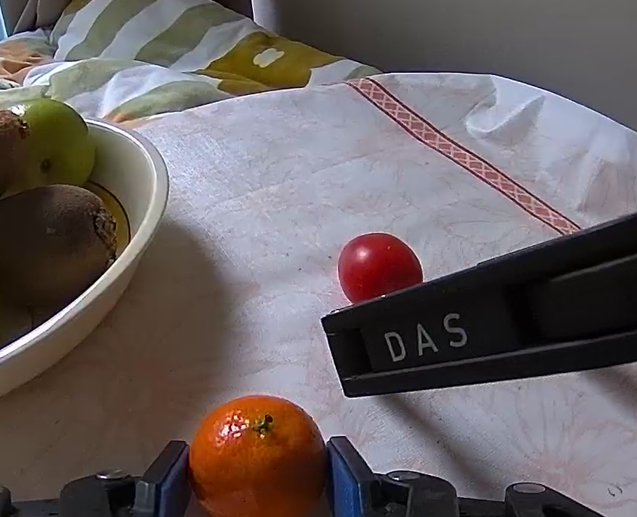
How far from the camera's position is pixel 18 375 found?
16.0cm

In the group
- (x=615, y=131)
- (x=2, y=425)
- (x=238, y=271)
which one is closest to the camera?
(x=2, y=425)

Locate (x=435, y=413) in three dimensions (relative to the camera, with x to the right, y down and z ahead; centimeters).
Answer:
(3.9, 5.1, 18.3)

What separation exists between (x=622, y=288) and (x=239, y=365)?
0.464 feet

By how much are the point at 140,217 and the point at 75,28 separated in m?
1.017

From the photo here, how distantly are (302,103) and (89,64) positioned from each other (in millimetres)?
583

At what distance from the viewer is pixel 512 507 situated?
90 millimetres

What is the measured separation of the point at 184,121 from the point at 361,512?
0.975 feet

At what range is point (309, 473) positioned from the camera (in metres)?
0.128

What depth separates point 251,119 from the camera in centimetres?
35.1

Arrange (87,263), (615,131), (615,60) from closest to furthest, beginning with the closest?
(87,263)
(615,131)
(615,60)

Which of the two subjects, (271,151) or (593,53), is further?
(593,53)

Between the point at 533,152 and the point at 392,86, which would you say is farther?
the point at 392,86

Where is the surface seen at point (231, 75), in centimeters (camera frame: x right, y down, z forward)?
(-13.5, -29.8, 88.4)

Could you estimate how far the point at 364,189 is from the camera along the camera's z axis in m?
0.290

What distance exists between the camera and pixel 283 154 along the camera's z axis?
31.6 centimetres

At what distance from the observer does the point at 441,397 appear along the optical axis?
18.8 cm

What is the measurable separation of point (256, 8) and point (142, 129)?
120.8 centimetres

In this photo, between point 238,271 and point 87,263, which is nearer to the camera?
point 87,263

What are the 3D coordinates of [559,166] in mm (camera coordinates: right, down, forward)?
(135, -54, 298)

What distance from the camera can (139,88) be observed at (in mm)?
766

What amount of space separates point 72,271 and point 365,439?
4.53 inches

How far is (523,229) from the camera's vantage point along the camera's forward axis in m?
0.270
